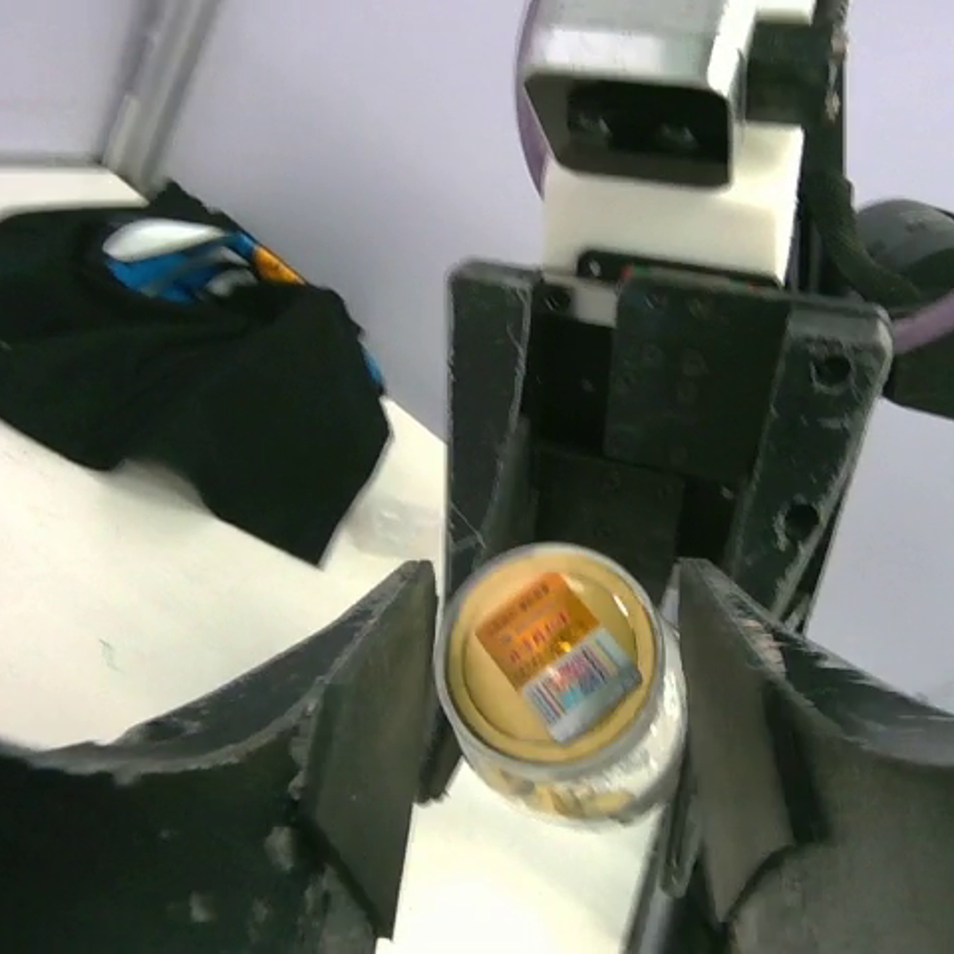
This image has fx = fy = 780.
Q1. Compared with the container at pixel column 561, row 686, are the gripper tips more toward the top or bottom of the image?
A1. Top

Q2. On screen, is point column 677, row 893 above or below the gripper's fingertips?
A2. Below

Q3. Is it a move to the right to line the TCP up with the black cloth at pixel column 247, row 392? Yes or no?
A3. No

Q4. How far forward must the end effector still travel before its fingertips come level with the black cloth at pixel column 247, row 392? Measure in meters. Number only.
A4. 0.270

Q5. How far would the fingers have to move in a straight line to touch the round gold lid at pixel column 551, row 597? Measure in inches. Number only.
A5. 0.6

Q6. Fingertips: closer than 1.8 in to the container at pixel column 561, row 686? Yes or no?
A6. Yes

